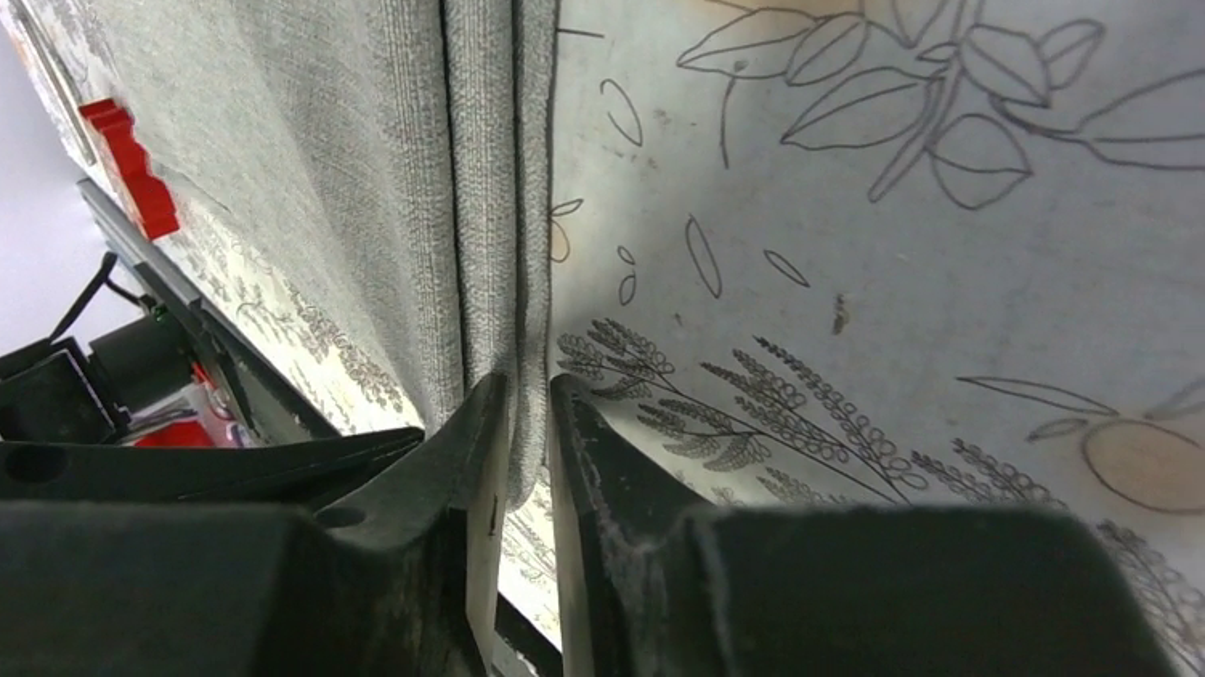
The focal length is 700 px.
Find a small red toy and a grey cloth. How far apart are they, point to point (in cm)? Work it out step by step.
Small red toy: pixel (143, 194), depth ~ 36.9 cm
Grey cloth: pixel (328, 36), depth ~ 14.9 cm
Gap across the image ~ 16.4 cm
Depth gap = 36.9 - 14.9 = 22.0 cm
Distance = sqrt(gap across the image**2 + depth gap**2) = sqrt(16.4**2 + 22.0**2) = 27.4 cm
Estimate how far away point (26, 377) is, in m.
0.451
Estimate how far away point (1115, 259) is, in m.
0.064
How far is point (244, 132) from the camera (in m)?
0.231
